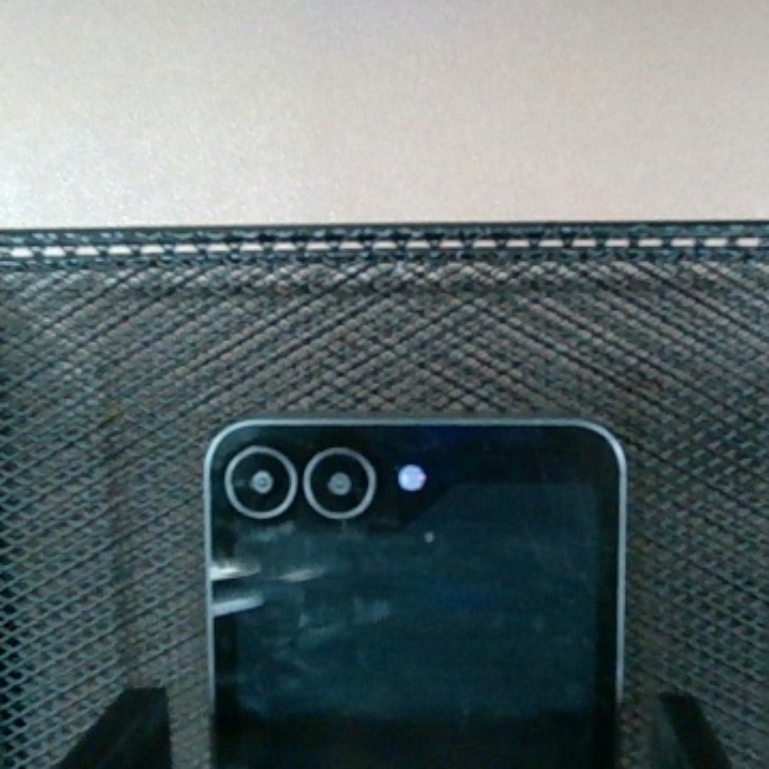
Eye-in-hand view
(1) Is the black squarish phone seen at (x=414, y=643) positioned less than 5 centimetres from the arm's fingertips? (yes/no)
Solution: yes
